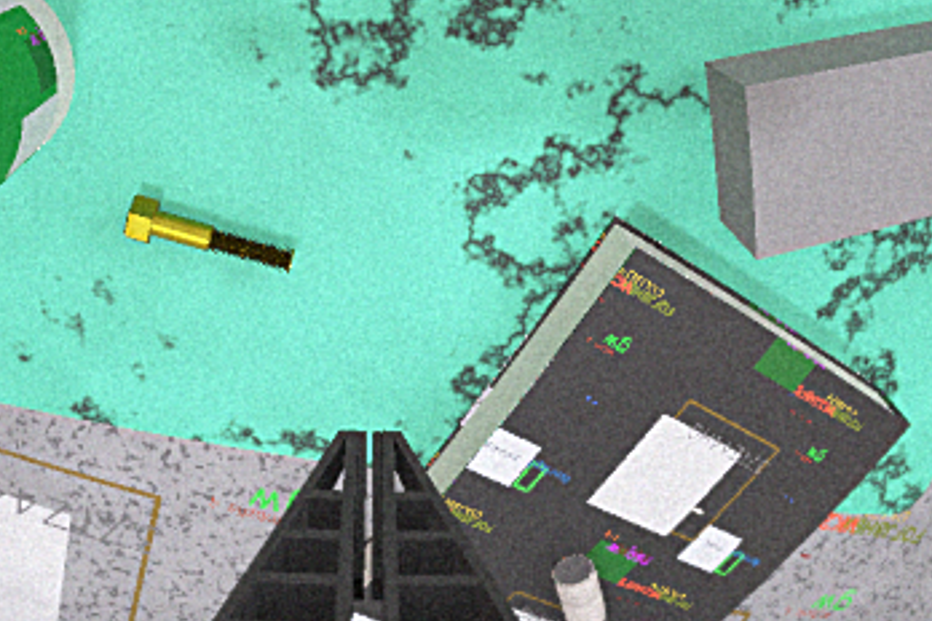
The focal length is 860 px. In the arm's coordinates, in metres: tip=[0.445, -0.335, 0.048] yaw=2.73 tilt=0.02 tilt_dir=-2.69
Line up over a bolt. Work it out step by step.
Bolt: pixel (199, 234)
Going straight down, the gripper lands at: (366, 200)
Error right in the picture ≈ -0.047 m
Error up in the picture ≈ -0.006 m
Picture right, in the arm's axes = (cos(yaw), sin(yaw)) = (cos(2.73), sin(2.73)) = (-0.916, 0.400)
Picture up, in the arm's axes = (-sin(yaw), cos(yaw)) = (-0.400, -0.916)
Move = error right × picture right + error up × picture up = -0.047 × (-0.916, 0.400) + (-0.006) × (-0.400, -0.916) = (0.045, -0.013) m
Goal = tip + move = (0.445, -0.335) + (0.045, -0.013) = (0.490, -0.348) m
Length of the move = √(0.045² + (-0.013)²) = 0.047 m
Lined up before the move (within 0.02 m)? 0.047 ≥ 0.02, so no
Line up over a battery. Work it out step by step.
Battery: pixel (585, 611)
Going straight down, the gripper lands at: (366, 200)
Error right in the picture ≈ 0.074 m
Error up in the picture ≈ -0.132 m
Picture right, in the arm's axes = (cos(yaw), sin(yaw)) = (cos(2.73), sin(2.73)) = (-0.916, 0.400)
Picture up, in the arm's axes = (-sin(yaw), cos(yaw)) = (-0.400, -0.916)
Move = error right × picture right + error up × picture up = 0.074 × (-0.916, 0.400) + (-0.132) × (-0.400, -0.916) = (-0.015, 0.151) m
Goal = tip + move = (0.445, -0.335) + (-0.015, 0.151) = (0.430, -0.184) m
Length of the move = √((-0.015)² + 0.151²) = 0.152 m
Lined up before the move (within 0.02 m)? 0.152 ≥ 0.02, so no
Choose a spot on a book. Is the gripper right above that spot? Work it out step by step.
Book: pixel (646, 461)
Going straight down, the gripper lands at: (366, 200)
Error right in the picture ≈ 0.090 m
Error up in the picture ≈ -0.079 m
Picture right, in the arm's axes = (cos(yaw), sin(yaw)) = (cos(2.73), sin(2.73)) = (-0.916, 0.400)
Picture up, in the arm's axes = (-sin(yaw), cos(yaw)) = (-0.400, -0.916)
Move = error right × picture right + error up × picture up = 0.090 × (-0.916, 0.400) + (-0.079) × (-0.400, -0.916) = (-0.051, 0.108) m
Goal = tip + move = (0.445, -0.335) + (-0.051, 0.108) = (0.394, -0.227) m
Length of the move = √((-0.051)² + 0.108²) = 0.119 m
Lined up (within 0.02 m)? 0.119 ≥ 0.02, so no
